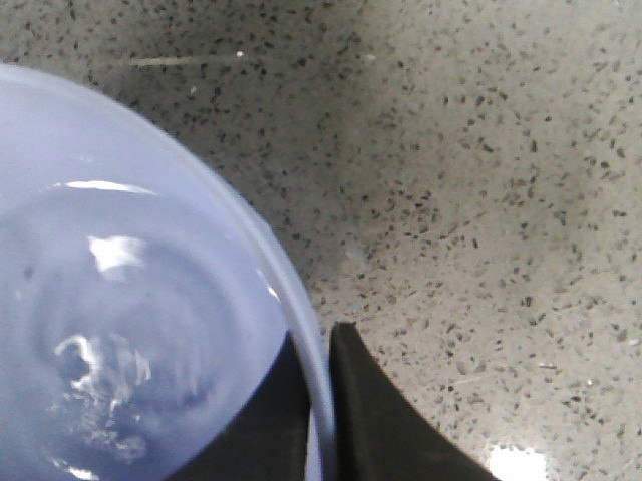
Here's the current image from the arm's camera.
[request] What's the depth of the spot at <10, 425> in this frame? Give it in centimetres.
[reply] around 14.7 centimetres
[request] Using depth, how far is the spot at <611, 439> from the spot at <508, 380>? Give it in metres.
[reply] around 0.033 metres
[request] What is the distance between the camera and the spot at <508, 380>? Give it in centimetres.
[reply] around 14.7 centimetres
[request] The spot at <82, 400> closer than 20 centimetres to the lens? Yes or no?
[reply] yes
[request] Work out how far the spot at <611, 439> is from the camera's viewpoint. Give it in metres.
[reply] around 0.144 metres
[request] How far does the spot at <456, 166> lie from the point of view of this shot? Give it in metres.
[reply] around 0.148 metres
